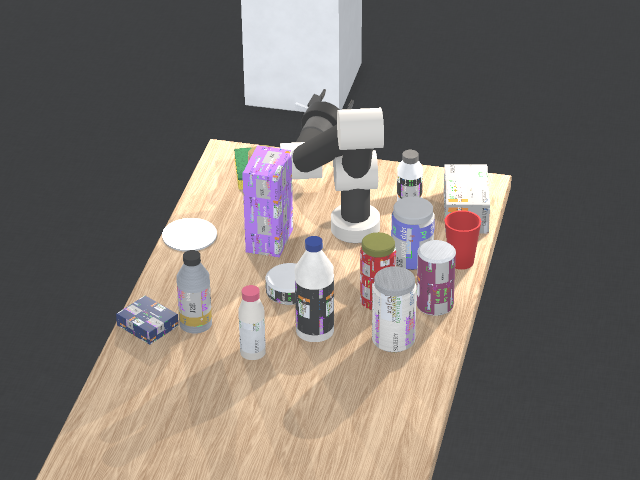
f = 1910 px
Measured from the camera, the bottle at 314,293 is 324 centimetres away.
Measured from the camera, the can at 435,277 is 330 centimetres away.
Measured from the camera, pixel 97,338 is 444 centimetres away.
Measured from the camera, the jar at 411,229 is 340 centimetres away.
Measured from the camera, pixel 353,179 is 346 centimetres away.
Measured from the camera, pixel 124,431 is 312 centimetres away.
